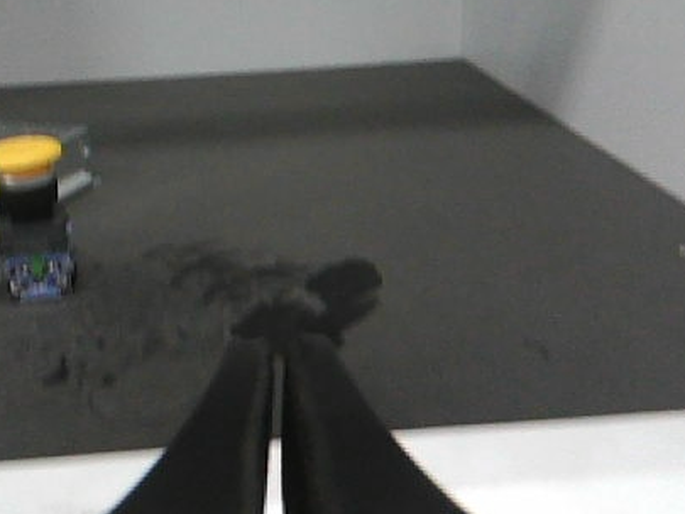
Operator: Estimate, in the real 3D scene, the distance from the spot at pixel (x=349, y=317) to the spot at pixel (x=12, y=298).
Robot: ~6.9 inches
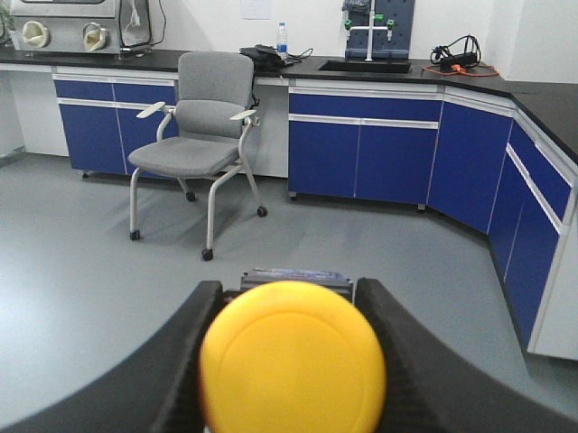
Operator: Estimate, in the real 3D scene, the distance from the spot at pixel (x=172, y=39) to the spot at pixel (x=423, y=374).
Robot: ~134.4 inches
